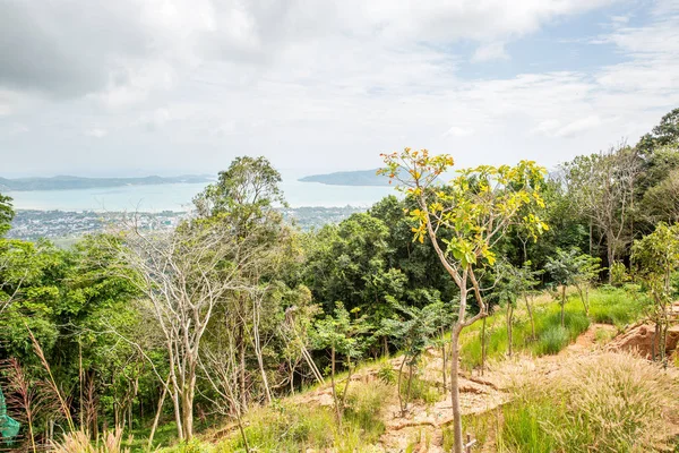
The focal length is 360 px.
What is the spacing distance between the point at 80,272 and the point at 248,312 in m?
5.60

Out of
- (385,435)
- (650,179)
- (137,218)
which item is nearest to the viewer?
(385,435)

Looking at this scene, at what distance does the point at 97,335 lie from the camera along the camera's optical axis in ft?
34.6

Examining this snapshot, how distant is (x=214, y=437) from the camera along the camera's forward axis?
19.7 feet

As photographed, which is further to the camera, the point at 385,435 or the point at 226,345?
the point at 226,345

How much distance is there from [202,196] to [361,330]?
27.3ft

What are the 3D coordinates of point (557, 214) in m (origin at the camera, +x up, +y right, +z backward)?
(0.59, 10.89, -18.20)

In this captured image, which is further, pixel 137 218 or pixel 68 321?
pixel 68 321

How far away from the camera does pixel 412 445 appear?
354cm

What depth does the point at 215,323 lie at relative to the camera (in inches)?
428

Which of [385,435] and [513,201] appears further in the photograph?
[385,435]

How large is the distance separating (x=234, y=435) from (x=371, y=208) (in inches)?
539

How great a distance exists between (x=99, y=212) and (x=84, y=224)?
335 inches

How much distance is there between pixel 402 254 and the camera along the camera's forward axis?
15.8m

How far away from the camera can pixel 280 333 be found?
11.1m

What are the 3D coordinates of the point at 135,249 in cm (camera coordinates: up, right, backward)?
(-45, -400, -713)

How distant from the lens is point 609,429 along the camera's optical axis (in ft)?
9.41

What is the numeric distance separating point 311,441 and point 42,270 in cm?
1036

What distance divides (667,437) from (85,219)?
60.3ft

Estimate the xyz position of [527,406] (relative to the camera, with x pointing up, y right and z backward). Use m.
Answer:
(-1.77, 1.86, -3.59)

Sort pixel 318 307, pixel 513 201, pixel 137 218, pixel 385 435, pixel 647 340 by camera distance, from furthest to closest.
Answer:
pixel 318 307 → pixel 137 218 → pixel 647 340 → pixel 385 435 → pixel 513 201

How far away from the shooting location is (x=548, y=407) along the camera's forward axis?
3.40 m

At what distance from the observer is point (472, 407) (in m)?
4.35
